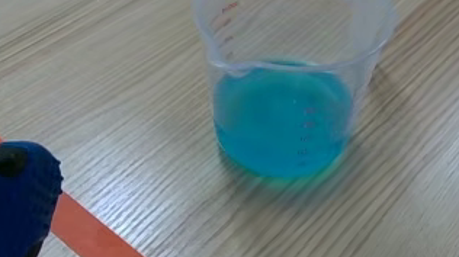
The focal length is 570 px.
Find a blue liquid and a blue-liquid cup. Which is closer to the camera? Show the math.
Blue liquid: at (281, 119), depth ≈ 28.1 cm
Blue-liquid cup: at (297, 29), depth ≈ 32.6 cm
Comparison: 28.1 < 32.6
Closer to the camera: blue liquid
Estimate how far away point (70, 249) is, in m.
0.281
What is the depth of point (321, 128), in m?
0.287
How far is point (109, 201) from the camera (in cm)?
30.1
